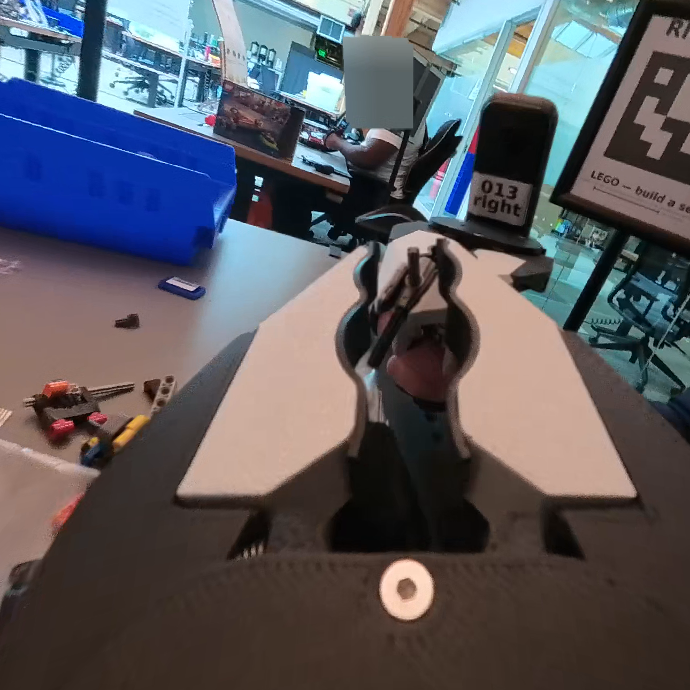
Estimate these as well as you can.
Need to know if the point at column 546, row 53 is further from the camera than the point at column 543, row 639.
Yes
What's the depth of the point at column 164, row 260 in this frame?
About 1.5ft
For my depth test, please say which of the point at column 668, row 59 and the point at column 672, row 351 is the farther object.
The point at column 672, row 351
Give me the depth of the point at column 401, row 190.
About 6.6ft
